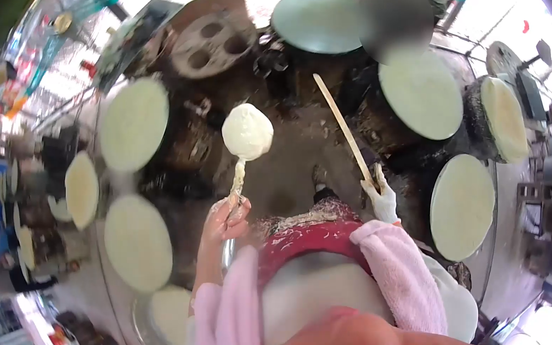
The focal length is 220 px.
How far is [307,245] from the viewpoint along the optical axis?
290 mm

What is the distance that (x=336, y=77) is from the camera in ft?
2.875

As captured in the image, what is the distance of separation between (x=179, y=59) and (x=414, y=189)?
1.111 meters

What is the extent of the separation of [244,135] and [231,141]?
0.098 feet

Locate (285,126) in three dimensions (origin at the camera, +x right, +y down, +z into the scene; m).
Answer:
(0.064, -0.323, 1.493)

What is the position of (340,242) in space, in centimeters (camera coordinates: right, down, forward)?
(9.6, 10.2, 30.0)

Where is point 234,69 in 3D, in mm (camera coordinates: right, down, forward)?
(-151, -385, 732)

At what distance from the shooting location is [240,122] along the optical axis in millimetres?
431

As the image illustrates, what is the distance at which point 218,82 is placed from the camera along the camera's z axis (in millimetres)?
799

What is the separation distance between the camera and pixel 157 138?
678 millimetres

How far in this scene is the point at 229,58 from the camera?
2.346 feet

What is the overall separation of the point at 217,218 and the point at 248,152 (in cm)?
15.0

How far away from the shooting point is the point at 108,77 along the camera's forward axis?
734mm

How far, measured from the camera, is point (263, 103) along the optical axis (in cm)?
111.8

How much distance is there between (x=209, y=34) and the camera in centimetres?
75.1
